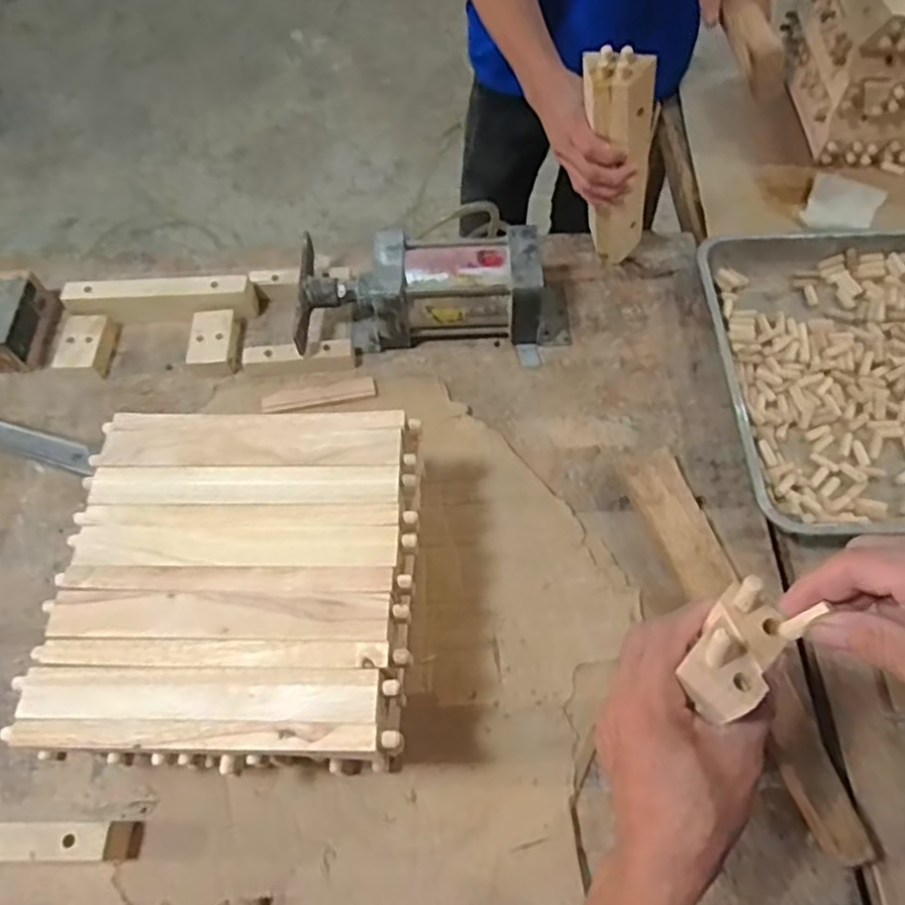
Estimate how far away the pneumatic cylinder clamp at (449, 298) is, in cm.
78.1
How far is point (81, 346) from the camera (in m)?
0.792
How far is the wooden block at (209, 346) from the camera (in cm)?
80.3
